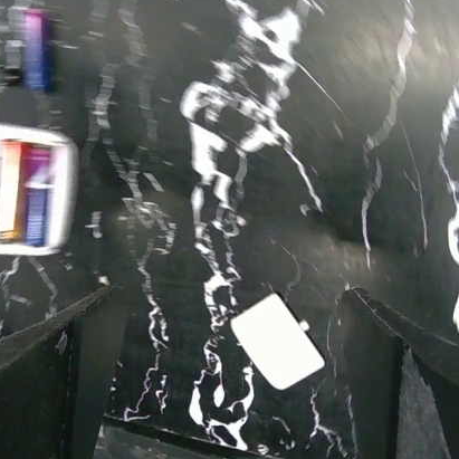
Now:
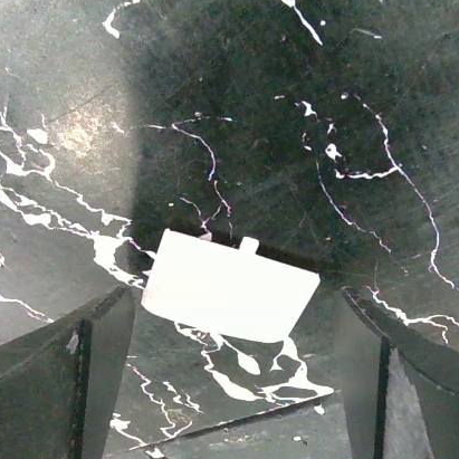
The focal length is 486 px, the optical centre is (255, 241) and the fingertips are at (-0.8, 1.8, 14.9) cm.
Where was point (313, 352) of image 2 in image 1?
[257, 412]
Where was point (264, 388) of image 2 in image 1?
[212, 419]
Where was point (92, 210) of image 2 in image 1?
[228, 262]
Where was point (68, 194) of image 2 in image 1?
[226, 249]
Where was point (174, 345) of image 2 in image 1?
[193, 355]
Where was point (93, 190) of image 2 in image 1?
[239, 255]
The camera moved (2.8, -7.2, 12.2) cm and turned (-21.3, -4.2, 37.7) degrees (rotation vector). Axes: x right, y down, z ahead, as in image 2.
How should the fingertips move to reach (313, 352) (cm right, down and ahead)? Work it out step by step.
Match in image 1: (257, 412)
Lens distortion: small
With the camera's turn undone = (257, 412) rotated by (21.3, 4.2, -37.7) degrees = (333, 191)
Disparity in y = 191 - 352 = -161 px
Pixels from centre = 191 - 241 = -50 px
Depth = (focal length * move down - pixels from centre * move ahead) / disparity = (486 * (-7.2) - (-50) * 12.2) / (-161) = (-3499.2 - (-610)) / (-161) = -2889.2 / (-161) = 17.9 cm
Right of the camera = (x - centre x) * depth / focal length = (313 - 255) * 17.9 / 486 = 2.1 cm
Down from the camera = (y - centre y) * depth / focal length = (352 - 241) * 17.9 / 486 = 4.1 cm
Offset = (right, down, depth) - fingertips = (2.1, 4.1, 17.9) - (-0.8, 1.8, 14.9) = (2.9, 2.3, 3.0) cm
Between the fingers? no
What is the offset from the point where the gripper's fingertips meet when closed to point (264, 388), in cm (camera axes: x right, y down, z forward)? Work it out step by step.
Match in image 1: (212, 419)
Lens distortion: small
With the camera's turn undone = (212, 419) rotated by (21.3, 4.2, -37.7) degrees = (302, 222)
Disparity in y = 222 - 388 = -166 px
Pixels from centre = 222 - 241 = -19 px
Depth = (focal length * move down - pixels from centre * move ahead) / disparity = (486 * (-7.2) - (-19) * 12.2) / (-166) = (-3499.2 - (-231.8)) / (-166) = -3267.4 / (-166) = 19.7 cm
Right of the camera = (x - centre x) * depth / focal length = (264 - 255) * 19.7 / 486 = 0.4 cm
Down from the camera = (y - centre y) * depth / focal length = (388 - 241) * 19.7 / 486 = 6.0 cm
Offset = (right, down, depth) - fingertips = (0.4, 6.0, 19.7) - (-0.8, 1.8, 14.9) = (1.2, 4.2, 4.8) cm
Between the fingers? no
